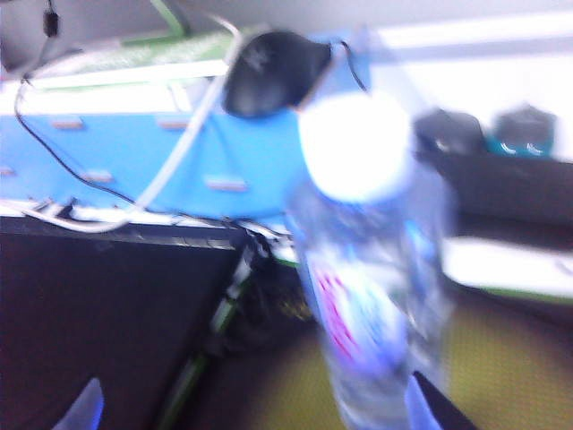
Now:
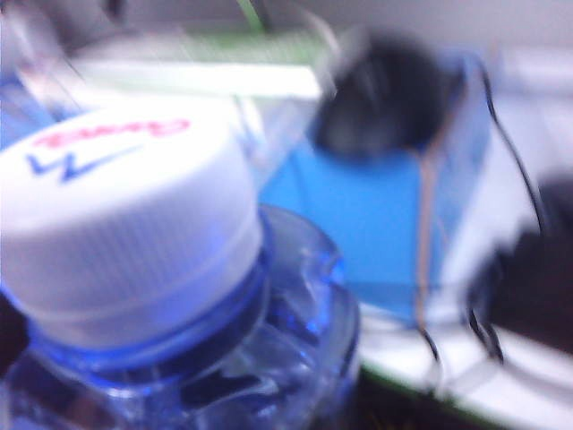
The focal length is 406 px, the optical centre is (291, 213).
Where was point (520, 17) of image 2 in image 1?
[377, 4]
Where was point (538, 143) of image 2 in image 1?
[408, 98]
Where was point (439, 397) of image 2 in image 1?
hidden
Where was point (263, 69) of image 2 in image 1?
[188, 65]
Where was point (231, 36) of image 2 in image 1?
[161, 44]
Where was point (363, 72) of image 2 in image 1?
[253, 57]
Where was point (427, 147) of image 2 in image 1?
[302, 102]
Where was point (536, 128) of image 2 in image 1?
[404, 86]
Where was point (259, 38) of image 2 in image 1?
[184, 43]
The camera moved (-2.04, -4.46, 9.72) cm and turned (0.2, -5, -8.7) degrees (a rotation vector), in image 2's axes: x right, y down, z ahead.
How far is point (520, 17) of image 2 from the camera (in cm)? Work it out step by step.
In image 1: (377, 4)
Lens distortion: small
Without the rotation = (377, 4) rotated by (-0.2, 5, 8.7) degrees = (446, 19)
Disparity in x = 446 − 520 = -74 px
Pixels from centre = 446 − 291 = 155 px
Depth = (focal length × move right − pixels from centre × move ahead) ÷ disparity = (406 × (-2.04) − 155 × 9.72) ÷ (-74) = (-828.24 − 1506.6) ÷ (-74) = -2334.84 ÷ (-74) = 31.6 cm
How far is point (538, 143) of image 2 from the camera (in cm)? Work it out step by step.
In image 1: (408, 98)
Lens distortion: small
Without the rotation = (408, 98) rotated by (-0.2, 5, 8.7) degrees = (464, 118)
Disparity in x = 464 − 538 = -74 px
Pixels from centre = 464 − 291 = 173 px
Depth = (focal length × move right − pixels from centre × move ahead) ÷ disparity = (406 × (-2.04) − 173 × 9.72) ÷ (-74) = (-828.24 − 1681.56) ÷ (-74) = -2509.8 ÷ (-74) = 33.9 cm
